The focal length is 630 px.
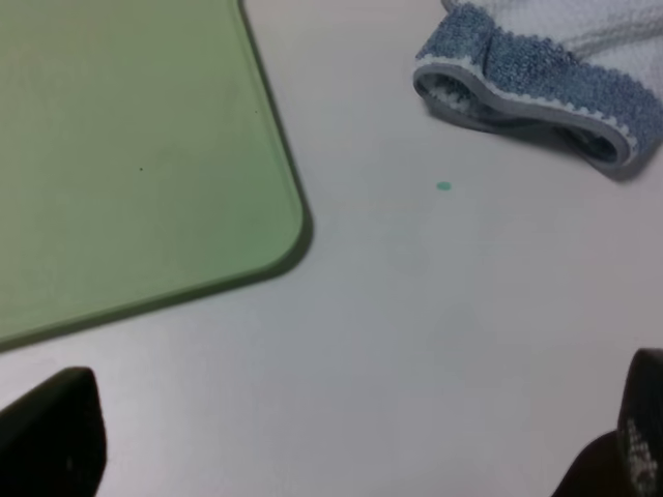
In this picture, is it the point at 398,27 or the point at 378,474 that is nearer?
the point at 378,474

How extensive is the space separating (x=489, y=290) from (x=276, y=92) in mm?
183

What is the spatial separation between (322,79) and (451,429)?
0.758 feet

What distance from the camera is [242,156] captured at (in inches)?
14.95

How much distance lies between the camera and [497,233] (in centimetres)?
36.0

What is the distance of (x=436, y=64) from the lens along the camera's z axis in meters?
0.370

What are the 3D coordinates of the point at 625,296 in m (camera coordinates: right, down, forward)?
(0.160, 0.027, 0.346)

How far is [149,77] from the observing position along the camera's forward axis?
405 millimetres

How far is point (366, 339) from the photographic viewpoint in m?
0.335

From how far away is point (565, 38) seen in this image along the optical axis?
0.383 metres

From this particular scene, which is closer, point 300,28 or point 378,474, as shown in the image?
point 378,474

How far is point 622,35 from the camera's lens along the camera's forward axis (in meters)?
0.391

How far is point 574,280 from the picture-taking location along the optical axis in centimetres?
34.9

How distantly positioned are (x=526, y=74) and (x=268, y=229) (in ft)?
0.579

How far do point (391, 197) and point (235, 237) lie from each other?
0.307 feet

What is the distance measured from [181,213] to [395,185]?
126 millimetres

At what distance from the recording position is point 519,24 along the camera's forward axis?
0.383m

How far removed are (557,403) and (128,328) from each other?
22.6cm

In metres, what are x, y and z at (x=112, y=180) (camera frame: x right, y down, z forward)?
(-0.129, -0.039, 0.372)

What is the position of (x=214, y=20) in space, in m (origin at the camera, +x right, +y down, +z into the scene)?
(-0.079, -0.153, 0.426)
